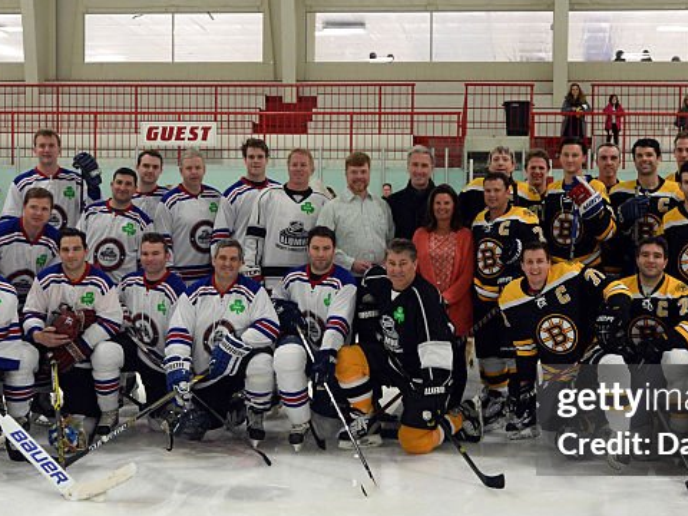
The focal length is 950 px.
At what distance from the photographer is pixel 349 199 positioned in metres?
5.55

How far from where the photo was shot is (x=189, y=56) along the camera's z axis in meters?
17.3

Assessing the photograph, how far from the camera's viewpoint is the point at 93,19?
17.4 metres

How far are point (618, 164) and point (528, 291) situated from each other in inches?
53.6

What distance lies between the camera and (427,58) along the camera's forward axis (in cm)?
1674

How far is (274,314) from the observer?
4.74 meters

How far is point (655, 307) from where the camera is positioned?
4.37 meters

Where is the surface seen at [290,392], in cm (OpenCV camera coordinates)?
(-26, 65, 462)

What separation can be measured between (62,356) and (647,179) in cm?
324

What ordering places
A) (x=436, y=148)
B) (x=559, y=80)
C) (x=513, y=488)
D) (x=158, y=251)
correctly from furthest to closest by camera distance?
(x=559, y=80), (x=436, y=148), (x=158, y=251), (x=513, y=488)

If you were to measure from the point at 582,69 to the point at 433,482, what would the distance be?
13193 millimetres

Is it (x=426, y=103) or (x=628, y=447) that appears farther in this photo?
(x=426, y=103)

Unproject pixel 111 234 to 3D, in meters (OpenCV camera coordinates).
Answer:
(-1.29, -0.13, 5.37)

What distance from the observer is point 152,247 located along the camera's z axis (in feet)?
15.8

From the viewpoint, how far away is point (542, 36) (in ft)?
53.5

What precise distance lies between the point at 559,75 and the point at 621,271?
11461 mm

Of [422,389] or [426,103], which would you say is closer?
[422,389]

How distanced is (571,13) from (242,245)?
1231cm

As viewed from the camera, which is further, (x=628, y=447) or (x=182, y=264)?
(x=182, y=264)

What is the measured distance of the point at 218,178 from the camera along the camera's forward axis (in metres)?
13.0

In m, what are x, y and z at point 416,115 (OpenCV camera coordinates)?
(1.15, -2.25, 15.04)

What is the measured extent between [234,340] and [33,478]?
1074 mm

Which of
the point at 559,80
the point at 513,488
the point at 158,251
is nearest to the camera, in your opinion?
the point at 513,488
